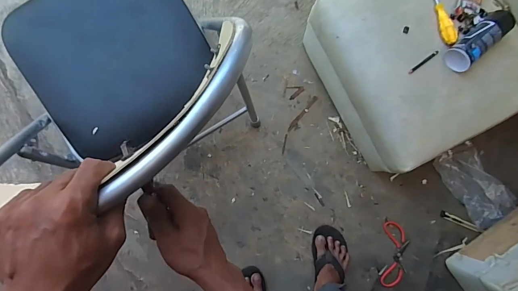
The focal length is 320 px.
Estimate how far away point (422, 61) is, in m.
0.78
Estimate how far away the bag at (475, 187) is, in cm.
105.6
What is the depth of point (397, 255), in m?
1.04
